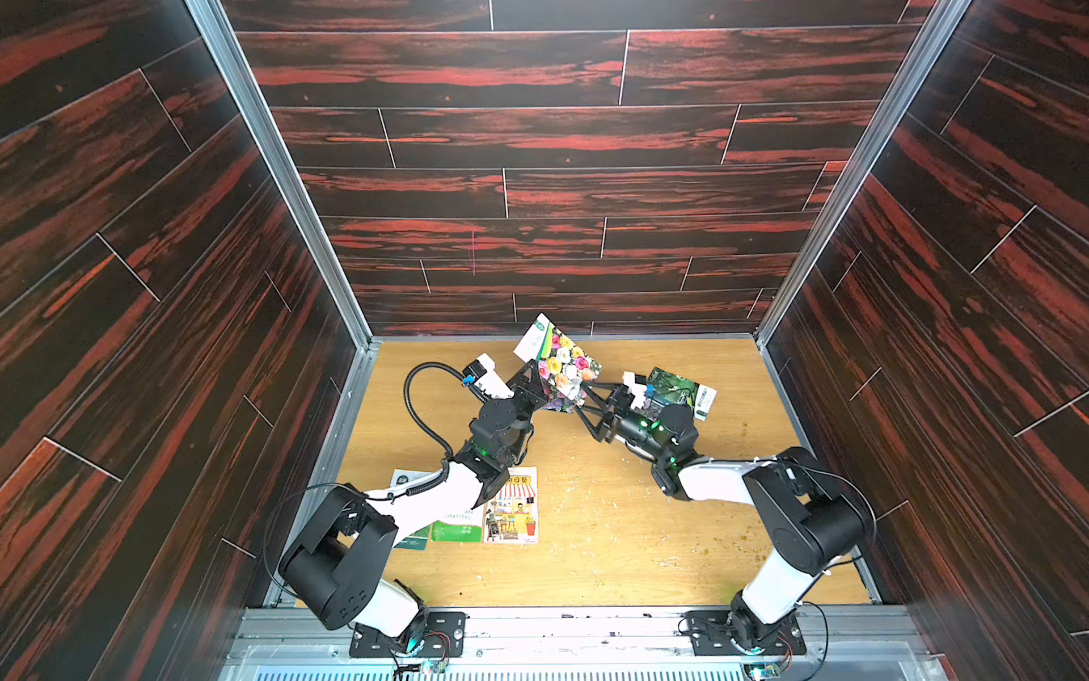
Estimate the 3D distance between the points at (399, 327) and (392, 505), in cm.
84.7
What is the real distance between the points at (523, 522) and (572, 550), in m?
0.116
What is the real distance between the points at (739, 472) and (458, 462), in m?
0.404
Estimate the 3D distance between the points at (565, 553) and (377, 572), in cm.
47.7
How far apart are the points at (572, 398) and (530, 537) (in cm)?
30.7
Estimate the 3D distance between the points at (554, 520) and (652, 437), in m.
0.306
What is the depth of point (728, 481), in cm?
58.9
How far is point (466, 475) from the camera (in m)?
0.615
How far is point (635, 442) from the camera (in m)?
0.769
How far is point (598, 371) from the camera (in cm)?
87.0
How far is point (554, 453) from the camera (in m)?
0.993
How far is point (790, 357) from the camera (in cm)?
112.8
